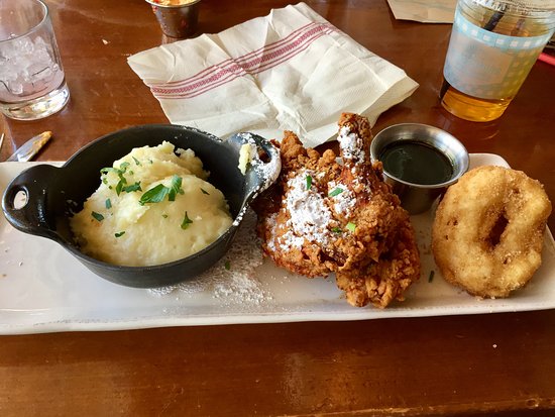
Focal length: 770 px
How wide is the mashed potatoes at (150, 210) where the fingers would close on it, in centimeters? 9.3 centimeters
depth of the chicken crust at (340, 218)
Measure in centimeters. 47.4 centimeters
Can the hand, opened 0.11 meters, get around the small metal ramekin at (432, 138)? Yes
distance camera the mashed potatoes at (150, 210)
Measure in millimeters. 472 millimeters
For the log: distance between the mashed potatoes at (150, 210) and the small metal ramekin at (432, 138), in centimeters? 21.9 centimeters
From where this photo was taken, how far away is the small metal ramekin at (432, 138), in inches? 22.3 inches
